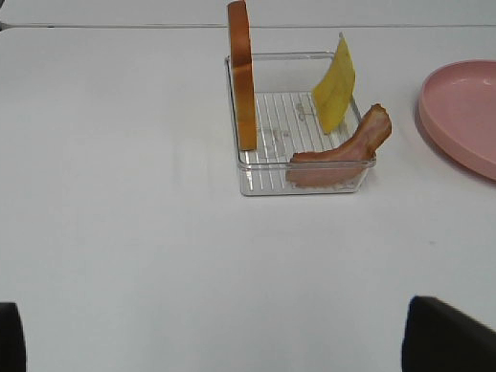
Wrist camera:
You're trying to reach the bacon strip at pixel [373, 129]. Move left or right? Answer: right
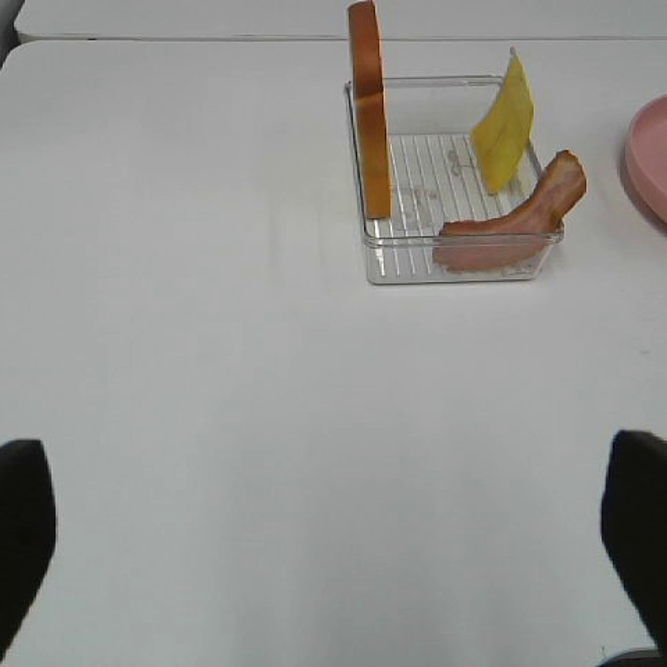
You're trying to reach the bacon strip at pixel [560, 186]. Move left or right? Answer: right
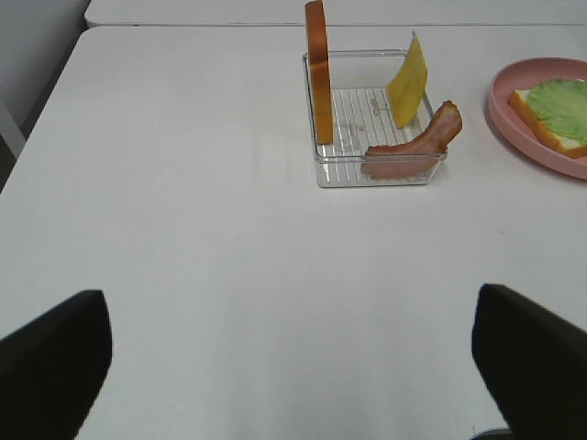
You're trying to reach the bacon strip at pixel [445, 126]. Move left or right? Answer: right
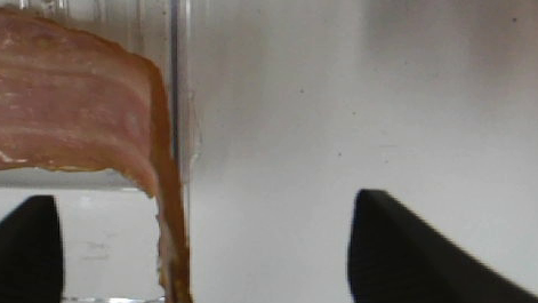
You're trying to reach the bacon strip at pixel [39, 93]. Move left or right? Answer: left
